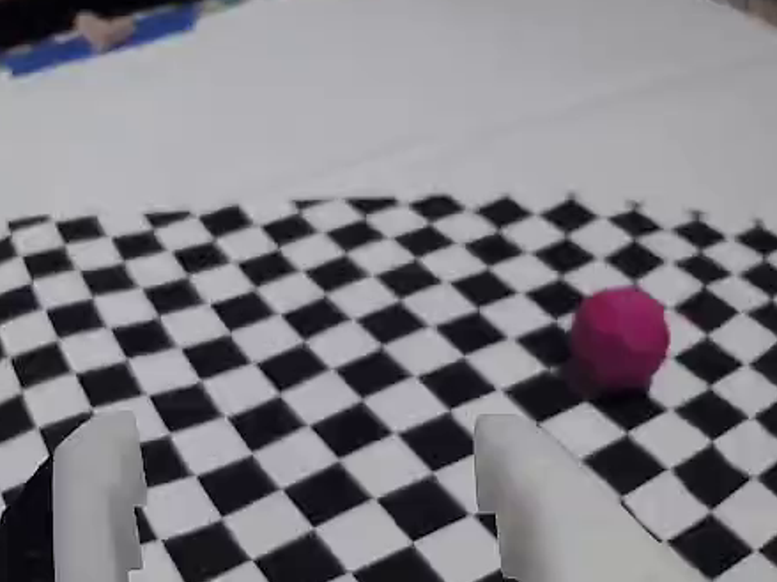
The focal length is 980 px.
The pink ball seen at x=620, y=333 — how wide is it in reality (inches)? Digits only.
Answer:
1.3
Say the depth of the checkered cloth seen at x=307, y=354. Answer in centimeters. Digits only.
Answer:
33.6
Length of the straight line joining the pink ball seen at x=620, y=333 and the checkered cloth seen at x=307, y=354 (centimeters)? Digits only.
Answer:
10.8
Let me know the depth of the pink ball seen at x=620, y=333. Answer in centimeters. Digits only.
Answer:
29.8
